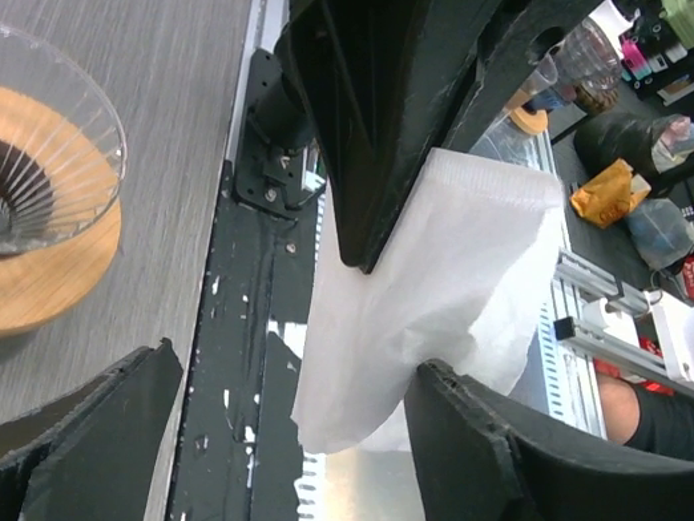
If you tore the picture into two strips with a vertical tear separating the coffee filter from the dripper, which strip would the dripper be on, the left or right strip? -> Left.
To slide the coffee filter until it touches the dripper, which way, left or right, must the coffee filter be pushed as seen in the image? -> Left.
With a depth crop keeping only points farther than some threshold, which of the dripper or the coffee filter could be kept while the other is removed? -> The dripper.
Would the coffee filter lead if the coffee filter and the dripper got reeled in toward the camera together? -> Yes.
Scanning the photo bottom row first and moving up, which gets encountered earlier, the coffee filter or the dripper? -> The coffee filter.
